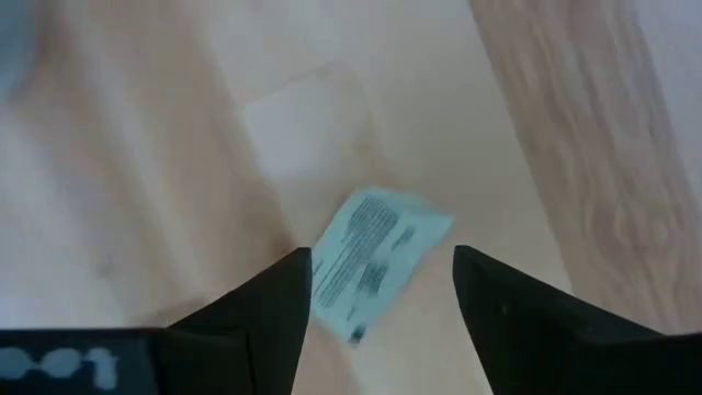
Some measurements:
Q: How wide must the gripper open to fit around the green packet at (386,226)? [mm] Digits only.
A: 33
Q: Let me know the length of the green packet at (386,226). [mm] Digits only.
A: 56
